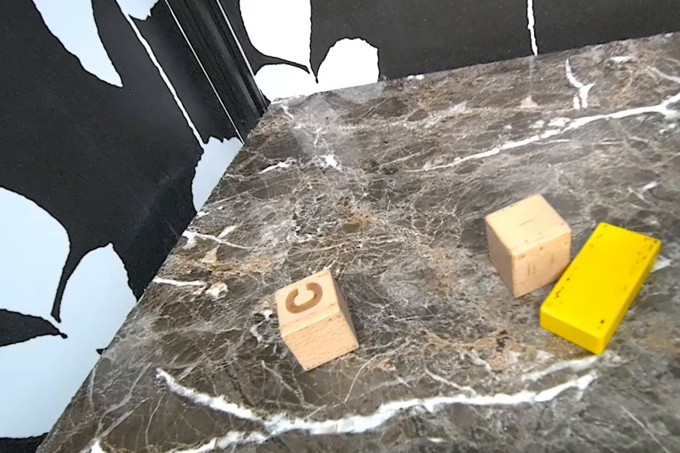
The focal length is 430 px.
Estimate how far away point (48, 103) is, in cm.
28.9
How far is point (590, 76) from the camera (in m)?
0.322
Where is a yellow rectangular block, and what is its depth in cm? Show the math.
Position in the image: (597, 290)
Edge pixels: (566, 338), (630, 231)
Size in pixels = √((630 − 566)² + (338 − 231)²) = 125 px
Physical size ≈ 5.8 cm
Depth = focal length × physical size / size in pixels = 430 × 5.8 / 125 = 20.0 cm
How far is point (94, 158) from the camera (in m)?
0.317
